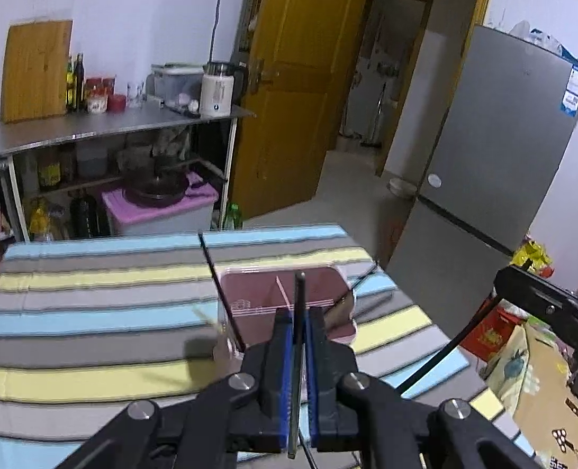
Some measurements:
[INFO] excess range of the spot at (371, 125) relative to the spot at (216, 158): 2.3 m
[INFO] dist the spot at (384, 172) to the spot at (297, 137): 1.6 m
[INFO] range to the spot at (123, 254): 0.5 m
[INFO] the spot at (182, 71) distance to camera: 1.3 m
[INFO] the spot at (297, 137) compared to the spot at (384, 172), nearer: the spot at (297, 137)
[INFO] the spot at (182, 223) camera distance: 1.5 m
[INFO] the spot at (371, 125) / the spot at (216, 158) distance: 2.9 m
